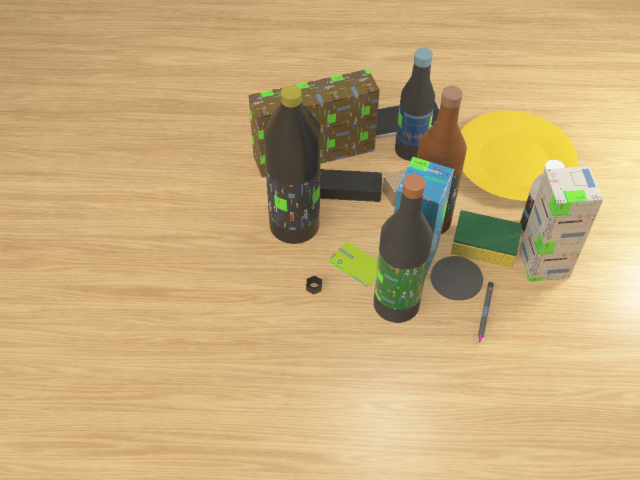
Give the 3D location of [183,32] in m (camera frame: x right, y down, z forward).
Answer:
(-0.288, -0.438, 1.783)

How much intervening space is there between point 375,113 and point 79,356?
2.135 ft

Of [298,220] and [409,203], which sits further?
[298,220]

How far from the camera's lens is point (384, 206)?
4.933ft

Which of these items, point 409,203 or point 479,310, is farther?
point 479,310

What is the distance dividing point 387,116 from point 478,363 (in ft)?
1.783

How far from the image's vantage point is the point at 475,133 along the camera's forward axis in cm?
159.5

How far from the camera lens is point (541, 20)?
181.6cm

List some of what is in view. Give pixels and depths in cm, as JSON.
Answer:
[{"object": "plate", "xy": [513, 151], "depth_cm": 158.0}, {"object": "pen", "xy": [485, 310], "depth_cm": 136.3}]

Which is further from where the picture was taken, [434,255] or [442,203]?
[434,255]

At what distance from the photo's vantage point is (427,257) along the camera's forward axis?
124.5 cm

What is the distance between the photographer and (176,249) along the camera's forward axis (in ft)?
4.735

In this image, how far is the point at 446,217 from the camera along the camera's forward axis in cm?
143.2

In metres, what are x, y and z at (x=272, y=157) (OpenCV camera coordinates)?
(-0.073, -0.126, 1.294)

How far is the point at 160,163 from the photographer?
1561mm

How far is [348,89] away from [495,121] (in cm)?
32.6

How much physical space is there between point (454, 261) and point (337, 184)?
248 mm

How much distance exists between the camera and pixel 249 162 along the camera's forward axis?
1564 mm
